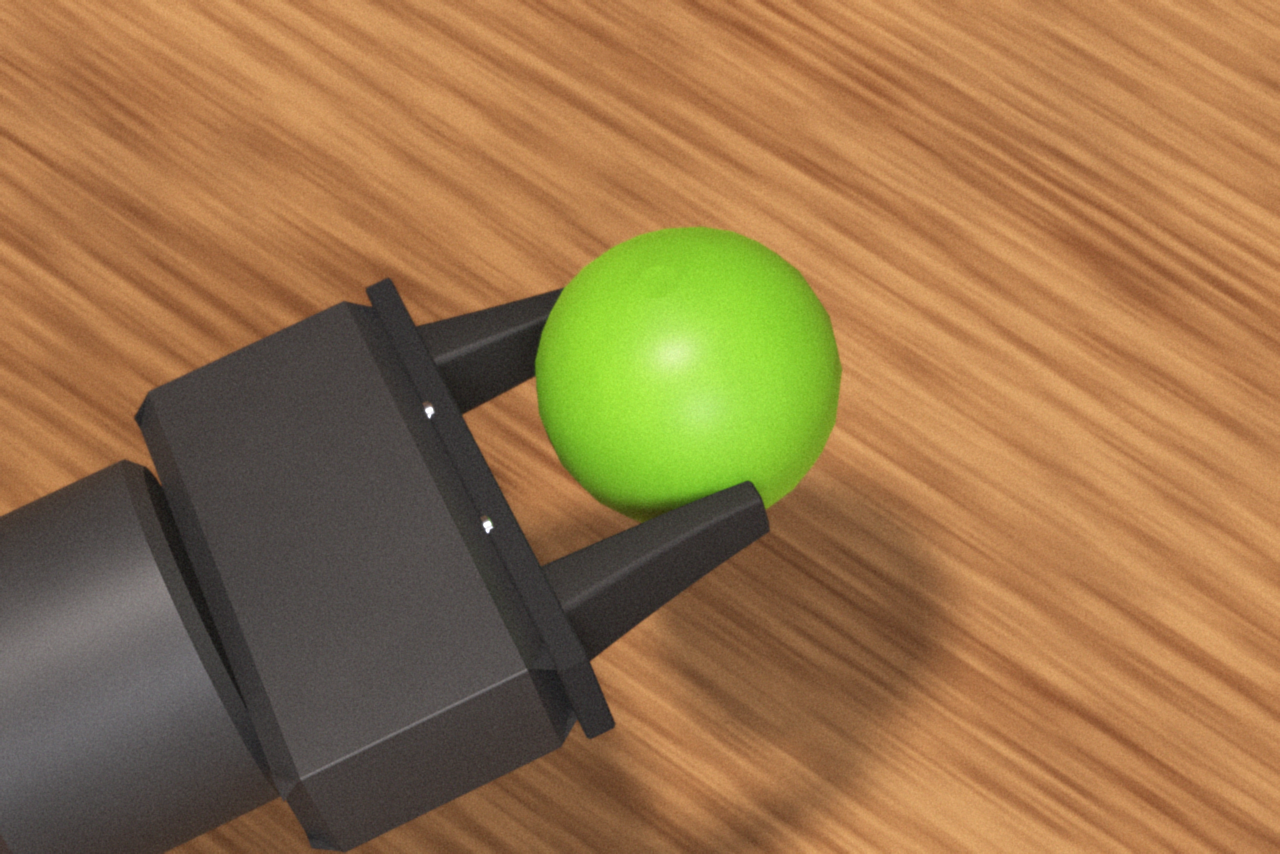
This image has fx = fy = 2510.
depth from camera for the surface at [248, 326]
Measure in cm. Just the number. 63.2
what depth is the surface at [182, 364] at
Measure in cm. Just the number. 63.0
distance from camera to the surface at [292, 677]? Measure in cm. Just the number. 45.8
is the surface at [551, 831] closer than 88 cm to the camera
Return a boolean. true
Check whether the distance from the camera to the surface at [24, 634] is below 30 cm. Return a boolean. false
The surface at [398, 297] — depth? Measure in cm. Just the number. 51.9
